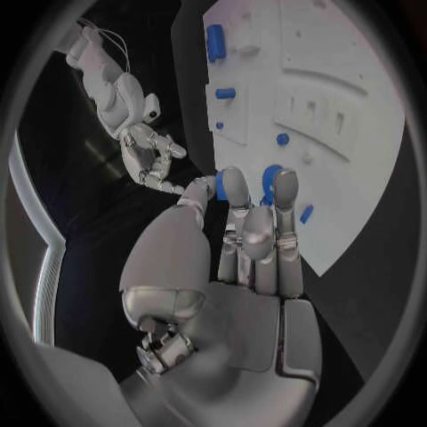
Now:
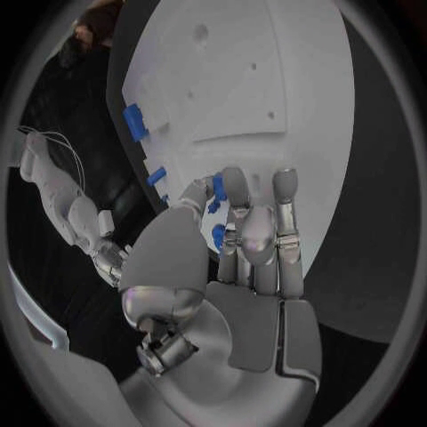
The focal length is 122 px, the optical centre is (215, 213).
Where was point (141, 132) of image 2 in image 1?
[221, 53]
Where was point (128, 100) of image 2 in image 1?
[208, 26]
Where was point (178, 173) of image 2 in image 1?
[250, 98]
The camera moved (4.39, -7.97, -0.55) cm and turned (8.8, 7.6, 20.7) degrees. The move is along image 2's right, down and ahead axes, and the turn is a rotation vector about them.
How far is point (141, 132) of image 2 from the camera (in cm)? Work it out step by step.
In image 1: (221, 53)
Lens distortion: too large to triangulate
Depth by eye ≈ 18.2 cm
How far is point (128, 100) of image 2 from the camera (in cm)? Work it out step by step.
In image 1: (208, 26)
Lens distortion: too large to triangulate
Depth by eye ≈ 18.2 cm
